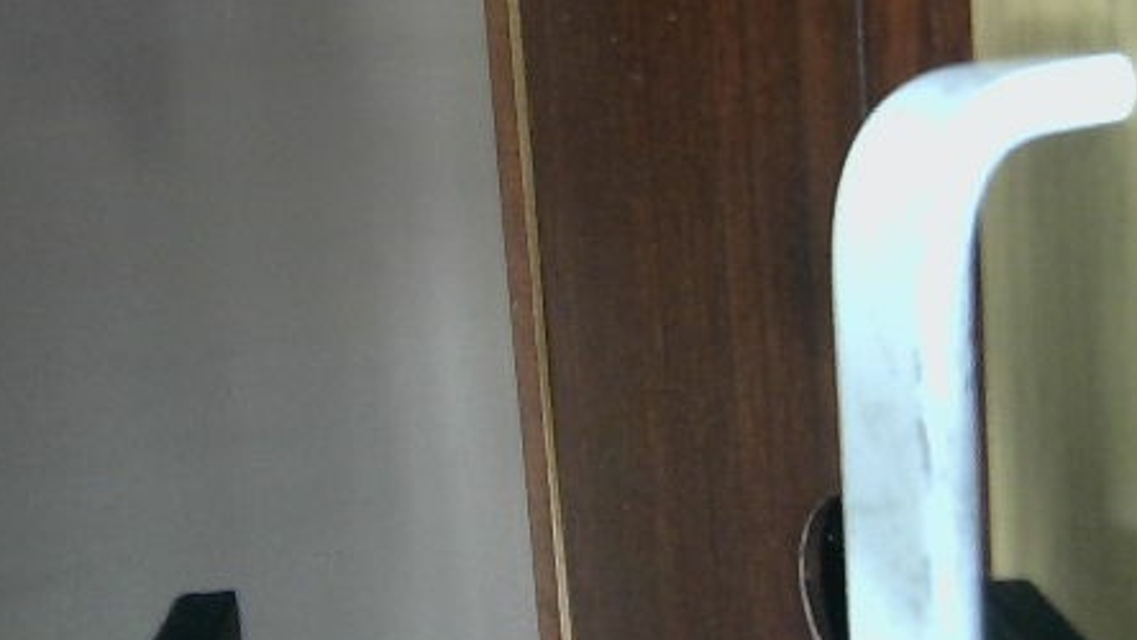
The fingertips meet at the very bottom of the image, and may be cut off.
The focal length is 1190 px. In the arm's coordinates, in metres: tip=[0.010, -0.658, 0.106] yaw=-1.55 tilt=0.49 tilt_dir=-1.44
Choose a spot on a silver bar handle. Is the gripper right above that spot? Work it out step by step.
Silver bar handle: at (907, 413)
Spot straight below the gripper: (326, 429)
Offset right in the image ~ 0.011 m
Offset up in the image ~ 0.036 m
Image right, in the arm's axes = (cos(yaw), sin(yaw)) = (cos(-1.55), sin(-1.55)) = (0.021, -1.000)
Image up, in the arm's axes = (-sin(yaw), cos(yaw)) = (1.000, 0.021)
Move = offset right * image right + offset up * image up = 0.011 * (0.021, -1.000) + 0.036 * (1.000, 0.021) = (0.036, -0.010) m
Target = tip + move = (0.010, -0.658) + (0.036, -0.010) = (0.046, -0.668) m
Distance to move = sqrt(0.036**2 + (-0.010)**2) = 0.037 m
Lined up (within 0.02 m)? 0.037 >= 0.02, so no
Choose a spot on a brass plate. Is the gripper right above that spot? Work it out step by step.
Brass plate: at (1099, 336)
Spot straight below the gripper: (326, 429)
Offset right in the image ~ 0.040 m
Offset up in the image ~ 0.041 m
Image right, in the arm's axes = (cos(yaw), sin(yaw)) = (cos(-1.55), sin(-1.55)) = (0.021, -1.000)
Image up, in the arm's axes = (-sin(yaw), cos(yaw)) = (1.000, 0.021)
Move = offset right * image right + offset up * image up = 0.040 * (0.021, -1.000) + 0.041 * (1.000, 0.021) = (0.042, -0.039) m
Target = tip + move = (0.010, -0.658) + (0.042, -0.039) = (0.052, -0.697) m
Distance to move = sqrt(0.042**2 + (-0.039)**2) = 0.057 m
Lined up (within 0.02 m)? 0.057 >= 0.02, so no
